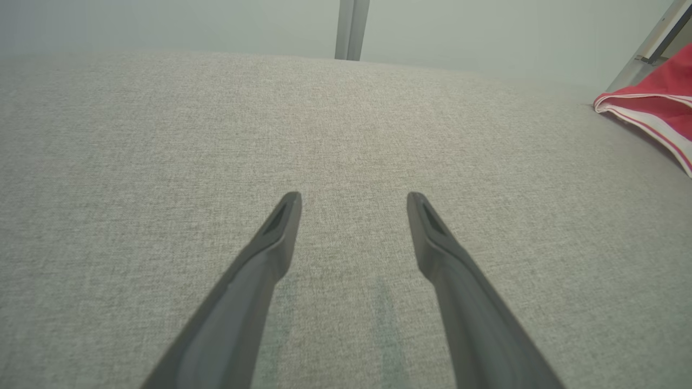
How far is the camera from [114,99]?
0.218m

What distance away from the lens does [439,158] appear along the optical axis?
0.709 feet

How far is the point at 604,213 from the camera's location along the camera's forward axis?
0.671 ft

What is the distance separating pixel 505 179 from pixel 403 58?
24.29 inches

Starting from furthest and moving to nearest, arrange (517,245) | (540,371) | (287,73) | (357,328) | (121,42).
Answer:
(121,42) → (287,73) → (517,245) → (357,328) → (540,371)

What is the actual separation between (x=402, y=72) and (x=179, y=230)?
329 millimetres

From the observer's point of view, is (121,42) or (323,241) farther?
(121,42)

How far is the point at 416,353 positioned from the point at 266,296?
8.8cm

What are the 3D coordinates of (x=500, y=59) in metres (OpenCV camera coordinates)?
(0.462, -0.375, 0.773)

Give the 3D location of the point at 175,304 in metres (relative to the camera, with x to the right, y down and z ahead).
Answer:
(-0.079, 0.056, 0.118)

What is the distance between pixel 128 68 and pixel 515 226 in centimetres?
38.5

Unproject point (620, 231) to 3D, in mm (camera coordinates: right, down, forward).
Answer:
(212, 37, 194)

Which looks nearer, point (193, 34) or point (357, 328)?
point (357, 328)

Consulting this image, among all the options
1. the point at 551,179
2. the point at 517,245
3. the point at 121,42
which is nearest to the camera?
the point at 517,245

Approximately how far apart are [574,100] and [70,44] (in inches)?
38.38

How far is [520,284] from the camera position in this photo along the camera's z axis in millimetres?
151

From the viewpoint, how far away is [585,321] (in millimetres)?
143

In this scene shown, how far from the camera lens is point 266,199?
164 millimetres

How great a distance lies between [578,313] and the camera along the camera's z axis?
0.145 metres

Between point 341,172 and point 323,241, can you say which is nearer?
point 323,241

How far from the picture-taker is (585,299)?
15.2 cm

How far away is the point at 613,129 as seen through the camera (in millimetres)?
327

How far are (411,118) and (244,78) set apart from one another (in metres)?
0.177
